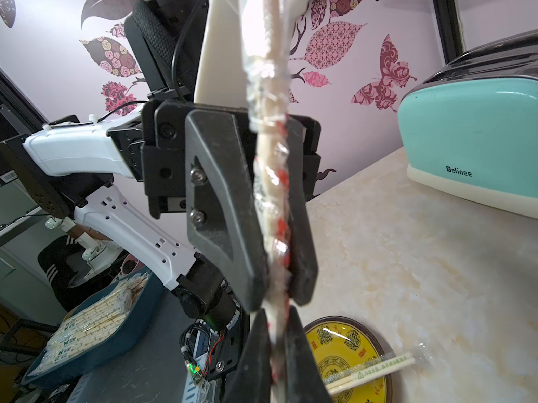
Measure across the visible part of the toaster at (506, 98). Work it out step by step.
Physical size ~ 24.4 cm
Edges: (506, 38), (506, 210)
Size in pixels = 210 - 38 = 172 px
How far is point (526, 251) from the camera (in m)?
0.304
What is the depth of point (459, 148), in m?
0.365
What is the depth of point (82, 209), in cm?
33.9
